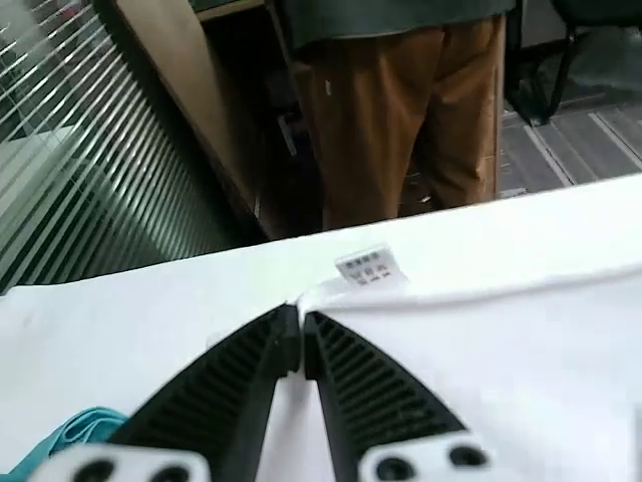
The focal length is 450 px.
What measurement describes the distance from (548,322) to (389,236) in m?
0.179

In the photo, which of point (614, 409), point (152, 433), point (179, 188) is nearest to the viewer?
point (152, 433)

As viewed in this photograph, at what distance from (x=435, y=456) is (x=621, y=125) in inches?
91.60

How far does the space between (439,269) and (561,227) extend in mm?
125

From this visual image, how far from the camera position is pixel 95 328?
501mm

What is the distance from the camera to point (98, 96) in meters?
1.022

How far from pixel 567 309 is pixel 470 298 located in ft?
0.248

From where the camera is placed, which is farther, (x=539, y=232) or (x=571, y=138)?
(x=571, y=138)

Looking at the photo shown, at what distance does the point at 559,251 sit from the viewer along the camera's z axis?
0.423 metres

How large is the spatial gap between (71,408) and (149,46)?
102.1 cm

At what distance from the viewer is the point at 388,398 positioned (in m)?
0.090

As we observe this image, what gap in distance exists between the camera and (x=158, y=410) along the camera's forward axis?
86mm

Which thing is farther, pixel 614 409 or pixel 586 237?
pixel 586 237

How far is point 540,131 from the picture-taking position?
2.046 metres

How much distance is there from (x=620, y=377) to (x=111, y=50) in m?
1.187

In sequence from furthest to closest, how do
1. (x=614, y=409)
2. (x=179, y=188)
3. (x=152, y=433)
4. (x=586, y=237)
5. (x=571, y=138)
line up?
1. (x=571, y=138)
2. (x=179, y=188)
3. (x=586, y=237)
4. (x=614, y=409)
5. (x=152, y=433)

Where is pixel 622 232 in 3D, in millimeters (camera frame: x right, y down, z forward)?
(279, -8, 420)

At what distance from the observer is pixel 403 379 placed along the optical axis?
9.5 cm

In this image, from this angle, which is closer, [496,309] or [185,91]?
[496,309]

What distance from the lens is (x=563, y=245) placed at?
427mm

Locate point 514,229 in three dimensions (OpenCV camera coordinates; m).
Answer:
(0.194, -0.012, 0.456)

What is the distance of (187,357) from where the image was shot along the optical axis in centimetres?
43.9

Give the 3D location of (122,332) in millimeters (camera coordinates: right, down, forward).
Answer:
(-211, 98, 487)
